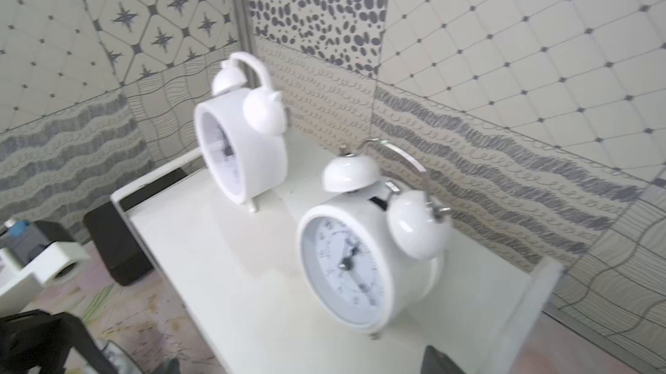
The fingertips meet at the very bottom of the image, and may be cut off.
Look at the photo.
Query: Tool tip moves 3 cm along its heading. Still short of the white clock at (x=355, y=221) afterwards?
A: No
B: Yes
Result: B
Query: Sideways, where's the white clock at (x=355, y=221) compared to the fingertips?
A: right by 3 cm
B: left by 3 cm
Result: A
